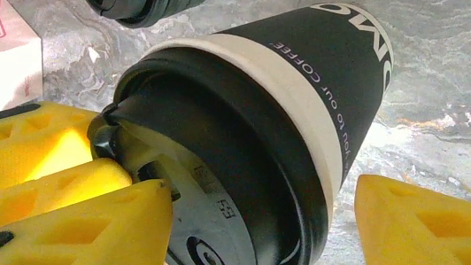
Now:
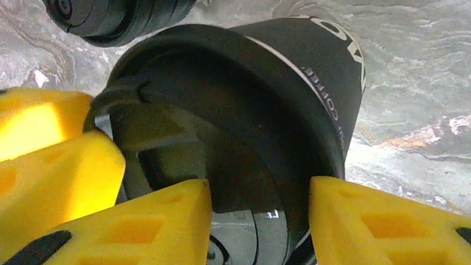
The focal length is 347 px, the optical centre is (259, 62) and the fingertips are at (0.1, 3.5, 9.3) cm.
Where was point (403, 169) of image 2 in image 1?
[416, 149]
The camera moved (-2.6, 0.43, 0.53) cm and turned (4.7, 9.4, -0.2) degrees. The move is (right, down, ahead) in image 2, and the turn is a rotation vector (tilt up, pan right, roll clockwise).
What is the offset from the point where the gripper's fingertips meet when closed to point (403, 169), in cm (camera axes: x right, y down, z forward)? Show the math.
Same point in image 1: (416, 149)
Lens distortion: small
Without the rotation = (416, 149) rotated by (-4.7, -9.4, 0.2) degrees = (354, 174)
Shift in x = 354 - 403 = -49 px
Pixels from centre = 354 - 259 = 95 px
Depth = (focal length * move right - pixels from centre * move ahead) / shift = (347 * (-2.6) - 95 * 0.53) / (-49) = (-902.2 - 50.35) / (-49) = -952.55 / (-49) = 19.4 cm
Right of the camera = (x - centre x) * depth / focal length = (403 - 259) * 19.4 / 347 = 8.1 cm
Down from the camera = (y - centre y) * depth / focal length = (169 - 62) * 19.4 / 347 = 6.0 cm
From the fingertips = (right, down, depth) - fingertips = (8.1, 6.0, 19.4) - (0.1, 3.5, 9.3) = (8.0, 2.5, 10.1) cm
Between the fingers? no
